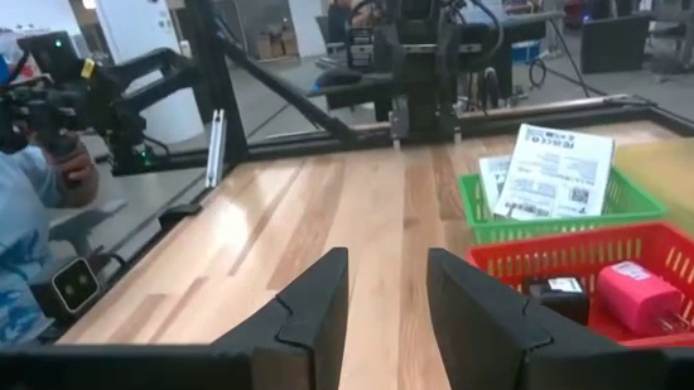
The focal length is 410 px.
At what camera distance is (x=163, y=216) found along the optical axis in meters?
0.597

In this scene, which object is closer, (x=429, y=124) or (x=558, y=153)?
(x=558, y=153)

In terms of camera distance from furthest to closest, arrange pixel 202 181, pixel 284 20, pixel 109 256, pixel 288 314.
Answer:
1. pixel 284 20
2. pixel 202 181
3. pixel 109 256
4. pixel 288 314

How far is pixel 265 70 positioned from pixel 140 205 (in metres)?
0.326

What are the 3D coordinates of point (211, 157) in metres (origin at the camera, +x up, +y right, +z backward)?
(0.066, -0.236, -0.717)

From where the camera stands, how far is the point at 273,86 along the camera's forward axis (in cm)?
76.4

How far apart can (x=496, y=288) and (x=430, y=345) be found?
0.245 m

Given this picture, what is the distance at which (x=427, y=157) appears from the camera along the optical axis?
678mm

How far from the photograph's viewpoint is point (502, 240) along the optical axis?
0.348 metres

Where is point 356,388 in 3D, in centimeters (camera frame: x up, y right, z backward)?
(-13.1, 0.7, -27.8)

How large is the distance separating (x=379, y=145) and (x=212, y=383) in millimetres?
746

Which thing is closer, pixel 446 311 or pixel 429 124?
pixel 446 311

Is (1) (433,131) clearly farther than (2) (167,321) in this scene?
Yes

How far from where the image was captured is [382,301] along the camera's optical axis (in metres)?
0.357

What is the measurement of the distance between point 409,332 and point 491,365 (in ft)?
0.864

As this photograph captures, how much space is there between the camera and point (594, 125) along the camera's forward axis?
0.700 meters

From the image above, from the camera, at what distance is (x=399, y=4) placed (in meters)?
0.529

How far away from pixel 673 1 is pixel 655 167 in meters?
3.883

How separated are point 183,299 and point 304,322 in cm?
38.0

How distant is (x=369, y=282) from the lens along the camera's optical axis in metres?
0.385

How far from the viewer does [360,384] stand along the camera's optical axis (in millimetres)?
281

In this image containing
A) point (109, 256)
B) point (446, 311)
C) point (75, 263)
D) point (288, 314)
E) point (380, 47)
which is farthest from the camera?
point (380, 47)

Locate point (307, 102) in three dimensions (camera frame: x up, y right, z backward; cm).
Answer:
(17.4, -7.4, -77.3)
